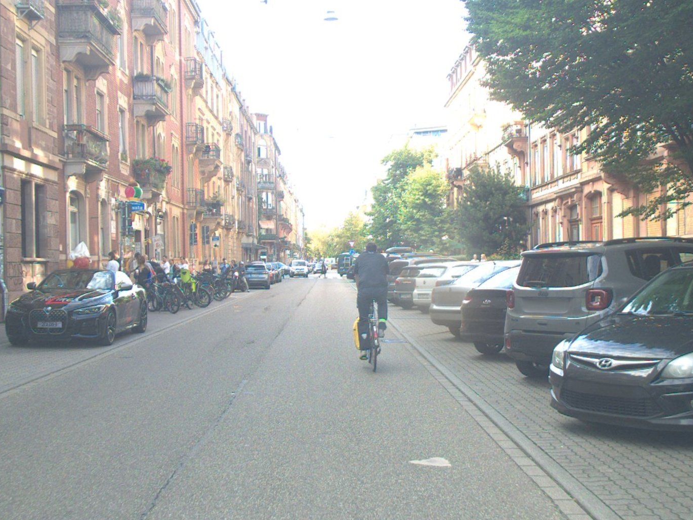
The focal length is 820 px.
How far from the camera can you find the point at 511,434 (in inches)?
293

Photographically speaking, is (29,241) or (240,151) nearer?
(29,241)

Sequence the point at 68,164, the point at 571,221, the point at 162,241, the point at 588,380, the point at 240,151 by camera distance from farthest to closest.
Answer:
the point at 240,151 → the point at 571,221 → the point at 162,241 → the point at 68,164 → the point at 588,380

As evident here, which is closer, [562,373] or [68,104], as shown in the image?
[562,373]

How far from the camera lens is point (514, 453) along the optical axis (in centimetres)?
682

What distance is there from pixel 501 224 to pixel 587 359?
132 feet

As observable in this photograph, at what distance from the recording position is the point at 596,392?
6.99 m

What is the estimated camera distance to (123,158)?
32.6m

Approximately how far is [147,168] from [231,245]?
108 feet

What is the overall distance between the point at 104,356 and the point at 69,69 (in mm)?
15053

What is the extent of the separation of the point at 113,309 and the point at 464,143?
58544 mm

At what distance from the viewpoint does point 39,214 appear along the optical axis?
76.3ft

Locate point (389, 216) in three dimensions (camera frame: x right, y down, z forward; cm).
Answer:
(394, -377, 7462)

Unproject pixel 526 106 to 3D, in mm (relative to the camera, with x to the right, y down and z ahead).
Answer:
(4354, -3533, 19872)

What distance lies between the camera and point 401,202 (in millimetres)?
73340

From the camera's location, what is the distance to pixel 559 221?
43651 millimetres

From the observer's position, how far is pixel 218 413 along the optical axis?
27.8ft

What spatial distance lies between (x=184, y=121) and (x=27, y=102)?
23888mm

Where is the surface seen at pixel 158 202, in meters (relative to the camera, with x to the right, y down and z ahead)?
(-8.43, -2.45, 36.84)

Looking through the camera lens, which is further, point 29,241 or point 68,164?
point 68,164

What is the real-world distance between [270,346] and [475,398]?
666 centimetres

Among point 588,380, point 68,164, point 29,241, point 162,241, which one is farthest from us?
point 162,241

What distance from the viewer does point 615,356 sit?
6.94 meters
